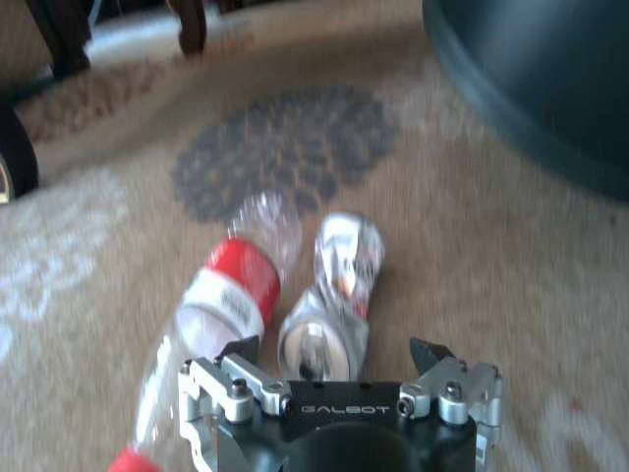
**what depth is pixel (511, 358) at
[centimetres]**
It's about 22.5 cm away.

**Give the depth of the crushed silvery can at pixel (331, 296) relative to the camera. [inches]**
The camera is 9.6 in from the crushed silvery can at pixel (331, 296).

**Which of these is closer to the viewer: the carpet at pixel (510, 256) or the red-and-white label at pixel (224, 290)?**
The red-and-white label, by the look of it.

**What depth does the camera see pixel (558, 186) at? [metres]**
Maybe 0.330 m.

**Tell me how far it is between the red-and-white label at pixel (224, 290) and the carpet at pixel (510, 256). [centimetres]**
Around 24.4 cm.

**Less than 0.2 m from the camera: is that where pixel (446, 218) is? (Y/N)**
N

